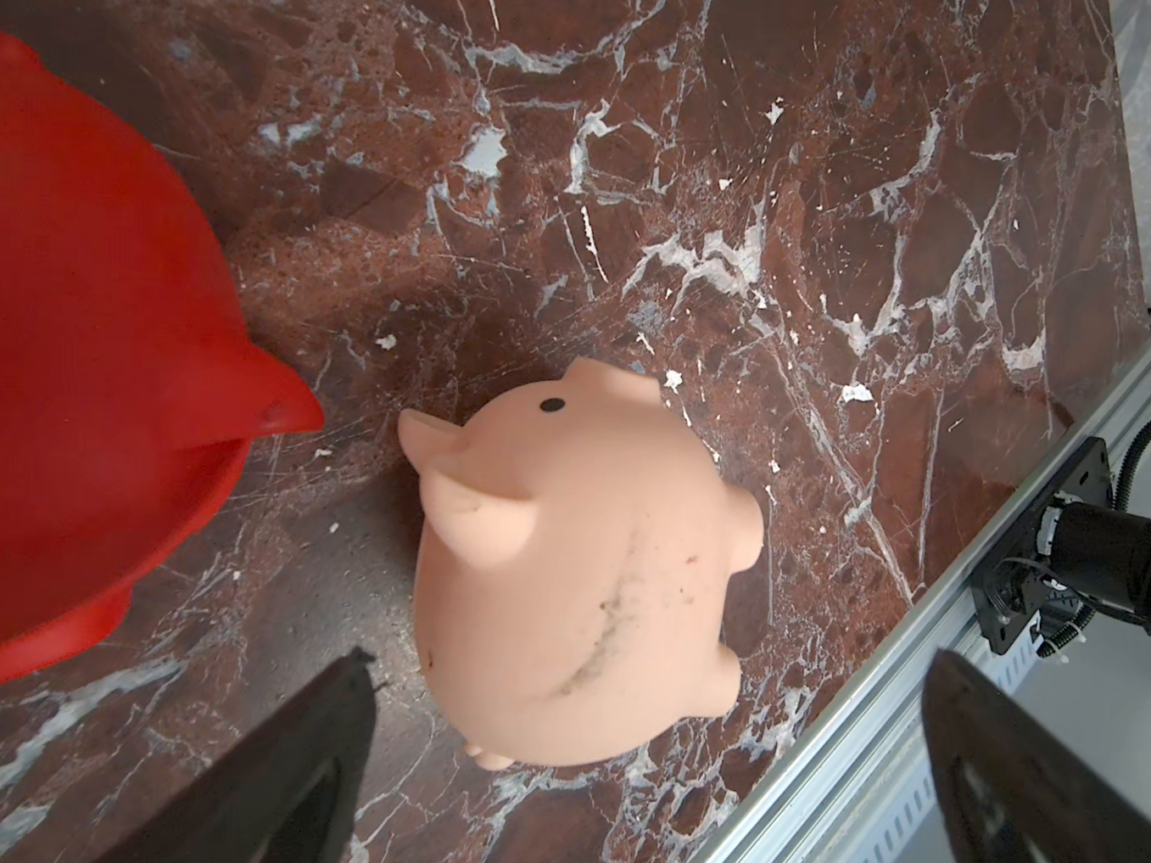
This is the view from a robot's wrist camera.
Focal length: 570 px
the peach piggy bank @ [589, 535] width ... 11 centimetres.
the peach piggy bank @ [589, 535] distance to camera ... 15 centimetres.
